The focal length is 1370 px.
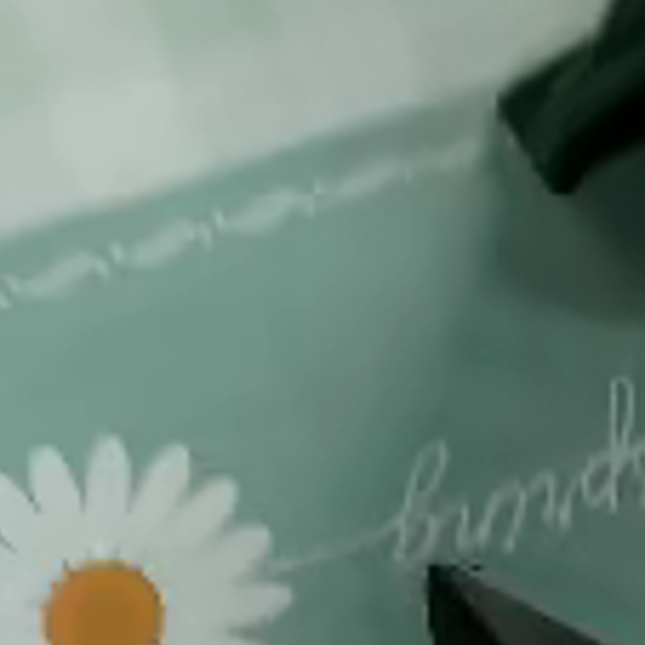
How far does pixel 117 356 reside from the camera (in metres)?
0.438

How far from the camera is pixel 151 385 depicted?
43.8 centimetres

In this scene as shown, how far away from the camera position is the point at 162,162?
448mm

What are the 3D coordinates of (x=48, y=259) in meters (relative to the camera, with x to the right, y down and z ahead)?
(-0.088, -0.021, 0.439)

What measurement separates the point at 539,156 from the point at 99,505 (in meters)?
0.178

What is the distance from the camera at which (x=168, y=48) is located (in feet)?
1.486

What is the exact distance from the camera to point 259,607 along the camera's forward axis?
436 mm

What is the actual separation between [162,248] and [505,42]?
13.2 centimetres

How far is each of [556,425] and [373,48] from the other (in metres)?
0.137

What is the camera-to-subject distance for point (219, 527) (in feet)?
1.431

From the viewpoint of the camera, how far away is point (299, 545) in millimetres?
440

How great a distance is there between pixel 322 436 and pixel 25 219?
0.390ft

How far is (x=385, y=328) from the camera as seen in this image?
451 mm

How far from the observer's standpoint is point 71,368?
43.6cm

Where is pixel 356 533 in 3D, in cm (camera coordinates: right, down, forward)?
(1.1, 6.8, 44.2)

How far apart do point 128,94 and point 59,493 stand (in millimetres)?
132

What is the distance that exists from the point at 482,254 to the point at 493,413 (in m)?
0.052

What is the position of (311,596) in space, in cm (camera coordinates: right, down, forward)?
(-0.3, 8.8, 43.8)
